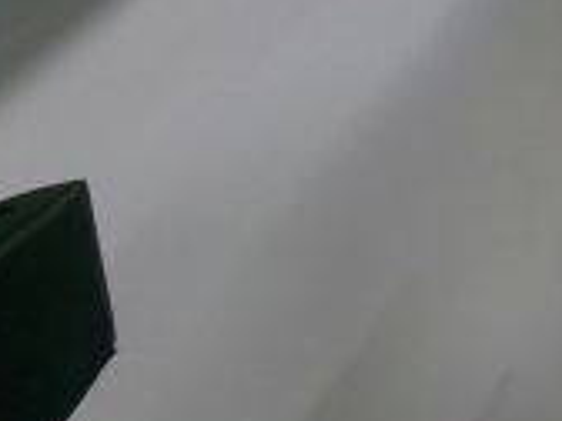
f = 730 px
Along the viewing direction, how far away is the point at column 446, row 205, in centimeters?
15.4cm.
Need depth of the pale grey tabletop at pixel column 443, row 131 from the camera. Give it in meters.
0.164m.
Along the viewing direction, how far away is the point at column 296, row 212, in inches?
6.4in.
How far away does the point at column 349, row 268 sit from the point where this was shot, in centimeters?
15.1cm.
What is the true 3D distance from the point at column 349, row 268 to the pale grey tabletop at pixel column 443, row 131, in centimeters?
4.0cm.
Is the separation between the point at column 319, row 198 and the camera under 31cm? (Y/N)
Y.
